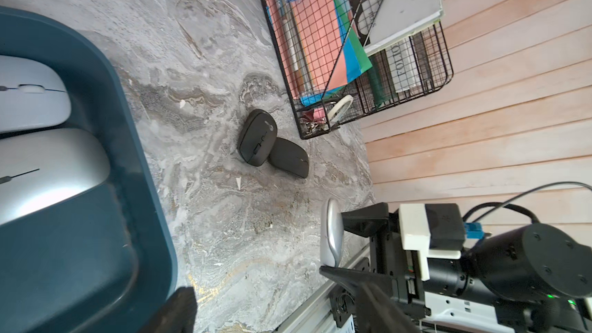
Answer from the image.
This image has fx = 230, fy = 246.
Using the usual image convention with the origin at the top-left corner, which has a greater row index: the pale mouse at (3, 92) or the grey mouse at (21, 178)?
the grey mouse

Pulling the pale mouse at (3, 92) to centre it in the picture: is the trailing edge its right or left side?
left

